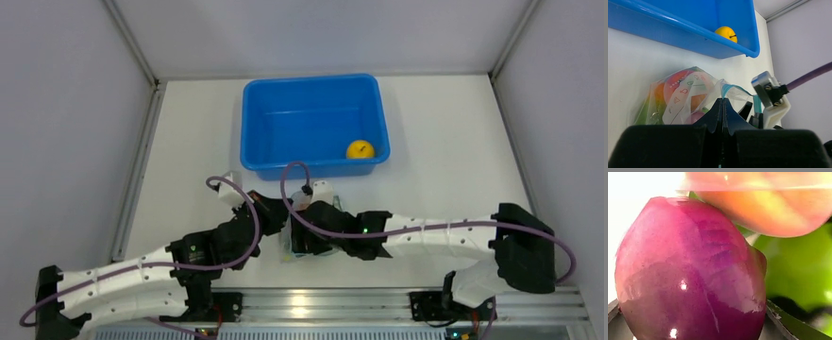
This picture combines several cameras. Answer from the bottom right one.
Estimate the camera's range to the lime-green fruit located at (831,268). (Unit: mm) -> ~136 mm
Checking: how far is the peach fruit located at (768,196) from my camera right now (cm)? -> ~12.0 cm
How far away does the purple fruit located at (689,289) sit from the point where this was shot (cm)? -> ~8.9 cm
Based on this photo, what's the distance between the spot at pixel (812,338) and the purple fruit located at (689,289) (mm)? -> ~42 mm
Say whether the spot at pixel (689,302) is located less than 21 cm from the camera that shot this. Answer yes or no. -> Yes
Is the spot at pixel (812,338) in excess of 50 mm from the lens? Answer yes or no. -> Yes
